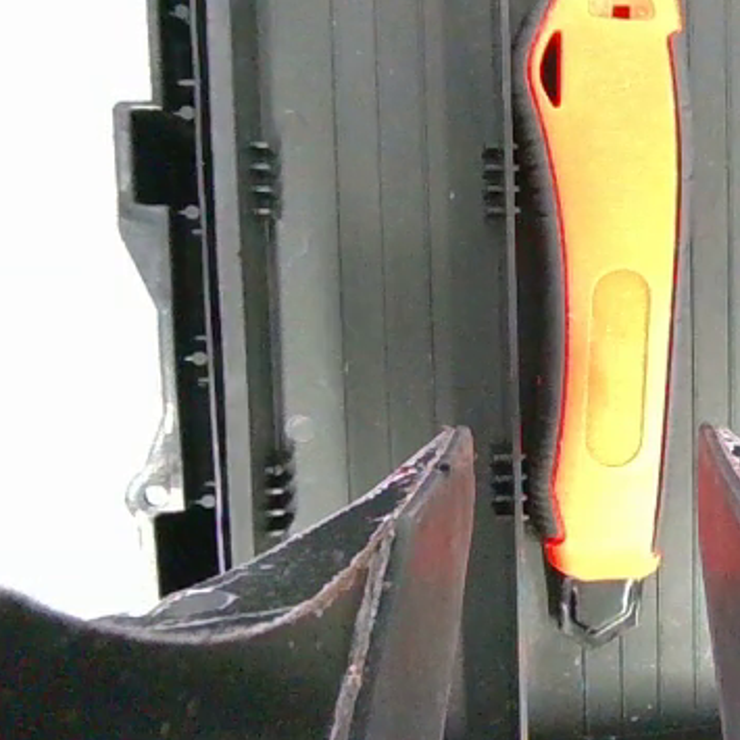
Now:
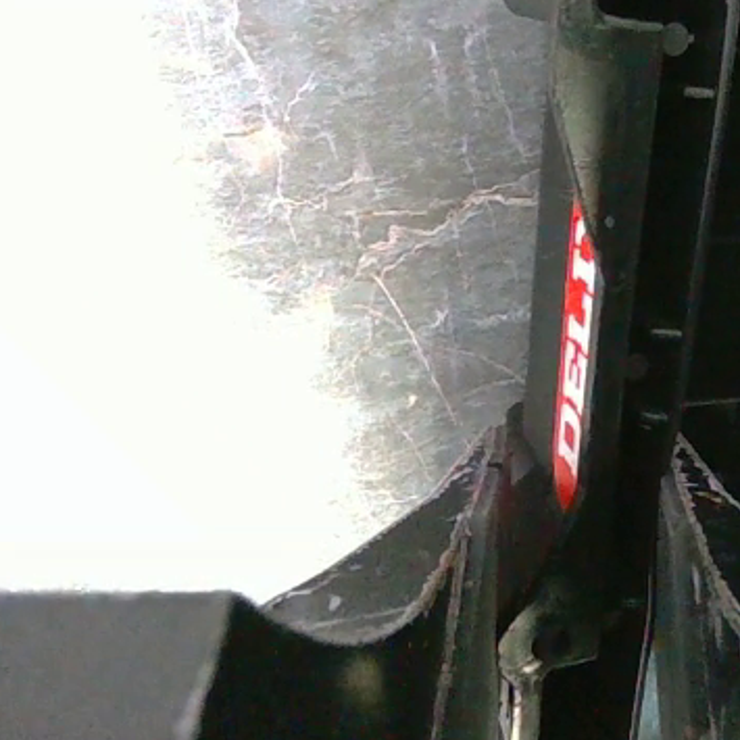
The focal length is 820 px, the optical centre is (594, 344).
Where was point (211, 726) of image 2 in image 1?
on the gripper
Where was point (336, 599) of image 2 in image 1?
on the gripper
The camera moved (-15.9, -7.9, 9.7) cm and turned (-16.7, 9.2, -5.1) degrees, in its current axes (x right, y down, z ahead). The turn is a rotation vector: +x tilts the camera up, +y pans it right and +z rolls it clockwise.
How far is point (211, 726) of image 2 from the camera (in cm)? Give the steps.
In image 1: it moves with the camera, so can't triangulate
Depth ~ 3.6 cm
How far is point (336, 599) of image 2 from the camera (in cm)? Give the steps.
In image 1: it moves with the camera, so can't triangulate
Depth ~ 7.6 cm
